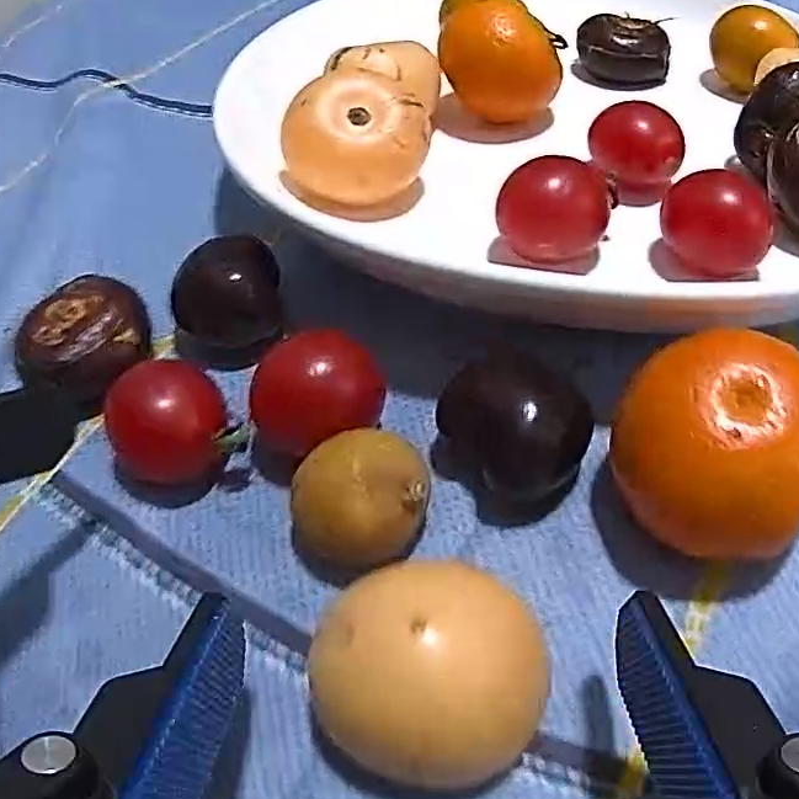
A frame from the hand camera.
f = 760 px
If a robot mixed up left and right and fetched what it thought was the left one of the orange located at (725, 427) and the dark fruit located at (513, 422) in this image, which would it bring, the orange located at (725, 427) or the dark fruit located at (513, 422)?
[A] the orange
[B] the dark fruit
[A]
Turn the picture a quarter turn clockwise: would the orange located at (725, 427) be below or above the dark fruit located at (513, 422)?
[A] above
[B] below
[B]
Swinging the camera to the right, is the white plate located at (602, 301) lost from view earlier or later than the middle of the current shot?
[A] earlier
[B] later
[B]
